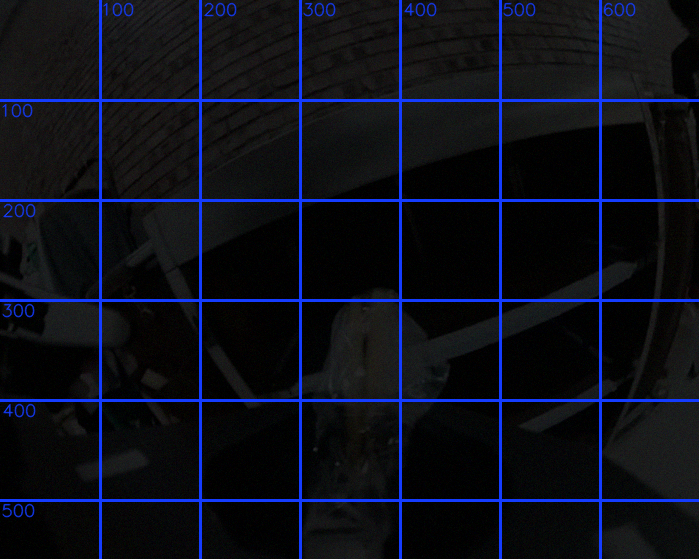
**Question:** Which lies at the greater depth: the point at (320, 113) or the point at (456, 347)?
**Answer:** the point at (320, 113)

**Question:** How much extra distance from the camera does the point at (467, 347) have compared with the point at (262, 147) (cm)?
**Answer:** 9.5 cm

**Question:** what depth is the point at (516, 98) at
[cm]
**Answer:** 17.3 cm

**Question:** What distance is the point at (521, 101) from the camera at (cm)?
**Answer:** 17.3 cm

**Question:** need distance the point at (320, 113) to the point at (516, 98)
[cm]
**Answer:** 61.9 cm

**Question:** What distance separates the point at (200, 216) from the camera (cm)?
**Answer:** 23.4 cm

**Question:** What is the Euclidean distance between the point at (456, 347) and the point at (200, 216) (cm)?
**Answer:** 36.6 cm

